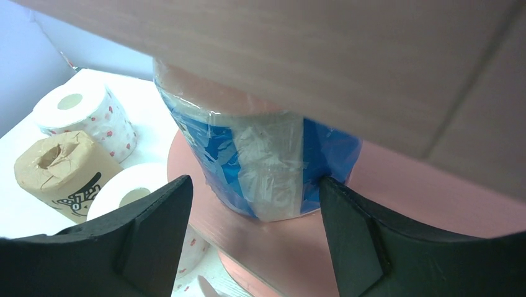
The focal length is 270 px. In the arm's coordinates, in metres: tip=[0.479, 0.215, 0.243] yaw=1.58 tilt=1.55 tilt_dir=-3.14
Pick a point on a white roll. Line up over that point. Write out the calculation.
White roll: at (141, 179)
Spot straight below the gripper: (255, 181)
Error right in the image ≈ -0.150 m
Error up in the image ≈ 0.089 m
Image right, in the arm's axes = (cos(yaw), sin(yaw)) = (cos(1.58), sin(1.58)) = (-0.009, 1.000)
Image up, in the arm's axes = (-sin(yaw), cos(yaw)) = (-1.000, -0.009)
Move = error right * image right + error up * image up = -0.150 * (-0.009, 1.000) + 0.089 * (-1.000, -0.009) = (-0.088, -0.151) m
Target = tip + move = (0.479, 0.215) + (-0.088, -0.151) = (0.391, 0.064) m
Length of the move = sqrt((-0.088)^2 + (-0.151)^2) = 0.175 m
Already lined up (within 0.02 m)? 0.175 >= 0.02, so no
